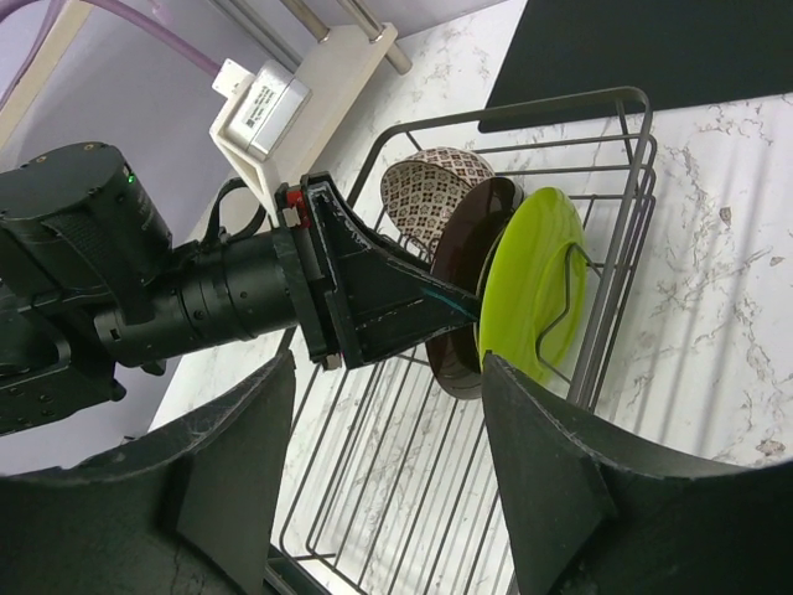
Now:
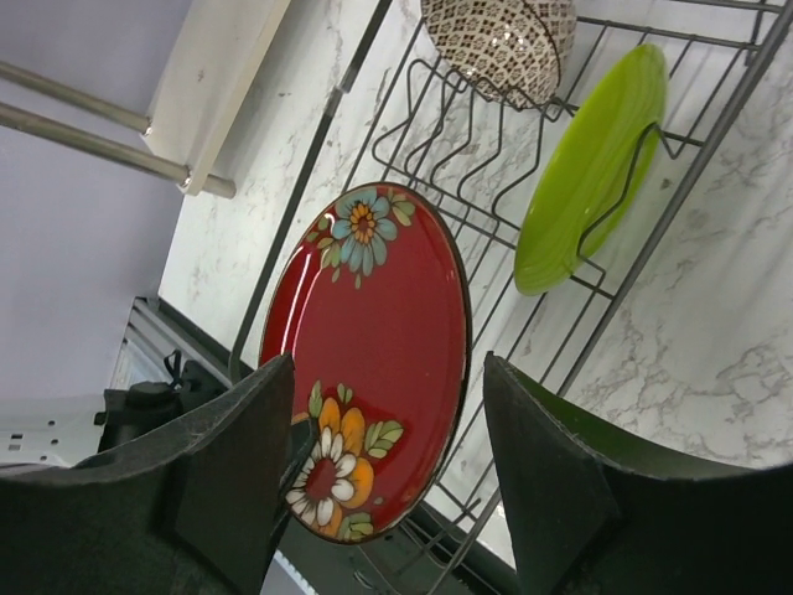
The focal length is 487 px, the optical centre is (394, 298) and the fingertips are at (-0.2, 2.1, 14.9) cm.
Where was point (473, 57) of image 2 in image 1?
[428, 233]
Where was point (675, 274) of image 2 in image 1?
[634, 390]
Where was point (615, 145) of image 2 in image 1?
[543, 260]
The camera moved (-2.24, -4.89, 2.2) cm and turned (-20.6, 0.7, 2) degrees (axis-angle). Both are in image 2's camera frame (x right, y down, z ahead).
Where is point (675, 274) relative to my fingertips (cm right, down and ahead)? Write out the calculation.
Same point in image 1: (634, 390)
Lens distortion: small
Corrected for the turn = (634, 390) rotated by (20.6, -0.7, -2) degrees = (627, 205)
Parallax in y = 205 - 274 = -69 px
Pixels from centre = 205 - 298 = -93 px
Depth = (focal length × move down - pixels from centre × move ahead) / parallax = (487 × (-4.89) - (-93) × 2.2) / (-69) = (-2381.43 - (-204.6)) / (-69) = -2176.83 / (-69) = 31.5 cm
Right of the camera ≈ 18.4 cm
Down from the camera ≈ -1.6 cm
From the fingertips = (right, down, depth) - fingertips = (18.4, -1.6, 31.5) - (-0.2, 2.1, 14.9) = (18.6, -3.7, 16.6) cm
Is that point where the fingertips would close? no
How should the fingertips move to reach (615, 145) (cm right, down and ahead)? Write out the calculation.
Same point in image 1: (543, 260)
Lens distortion: small
Corrected for the turn = (543, 260) rotated by (20.6, -0.7, -2) degrees = (547, 65)
Parallax in y = 65 - 145 = -80 px
Pixels from centre = 65 - 298 = -233 px
Depth = (focal length × move down - pixels from centre × move ahead) / parallax = (487 × (-4.89) - (-233) × 2.2) / (-80) = (-2381.43 - (-512.6)) / (-80) = -1868.83 / (-80) = 23.4 cm
Right of the camera = (x - centre x) × depth / focal length = (615 - 394) × 23.4 / 487 = 10.6 cm
Down from the camera = (y - centre y) × depth / focal length = (145 - 298) × 23.4 / 487 = -7.4 cm
From the fingertips = (right, down, depth) - fingertips = (10.6, -7.4, 23.4) - (-0.2, 2.1, 14.9) = (10.8, -9.5, 8.5) cm
Is that point where the fingertips would close? no
